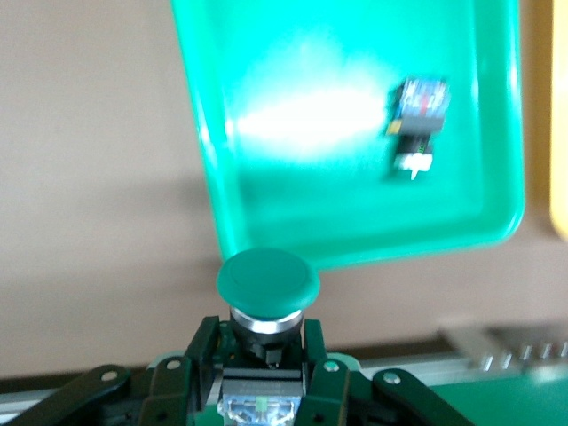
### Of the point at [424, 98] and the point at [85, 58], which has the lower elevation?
point at [85, 58]

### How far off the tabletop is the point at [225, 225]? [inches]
0.9

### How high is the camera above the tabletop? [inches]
11.8

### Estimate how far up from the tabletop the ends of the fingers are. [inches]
5.9

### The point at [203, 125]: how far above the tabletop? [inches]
0.9

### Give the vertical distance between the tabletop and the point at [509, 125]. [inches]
0.7

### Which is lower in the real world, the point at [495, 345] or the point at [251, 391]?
point at [495, 345]

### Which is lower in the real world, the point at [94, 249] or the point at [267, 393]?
point at [94, 249]

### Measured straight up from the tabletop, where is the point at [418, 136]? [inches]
0.9

